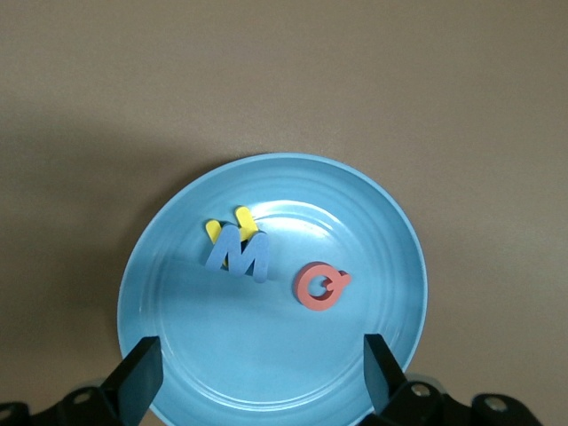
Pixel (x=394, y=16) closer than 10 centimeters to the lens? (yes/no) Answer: no
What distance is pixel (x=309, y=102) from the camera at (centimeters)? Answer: Pixel (x=309, y=102) sits about 22.5 centimeters away.
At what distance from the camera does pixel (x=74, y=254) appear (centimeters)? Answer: About 20.4 centimeters from the camera.
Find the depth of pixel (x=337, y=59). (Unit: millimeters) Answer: Approximately 226 millimeters.
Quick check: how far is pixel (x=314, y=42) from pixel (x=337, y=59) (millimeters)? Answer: Around 19 millimeters.
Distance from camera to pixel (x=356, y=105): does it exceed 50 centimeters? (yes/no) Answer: no
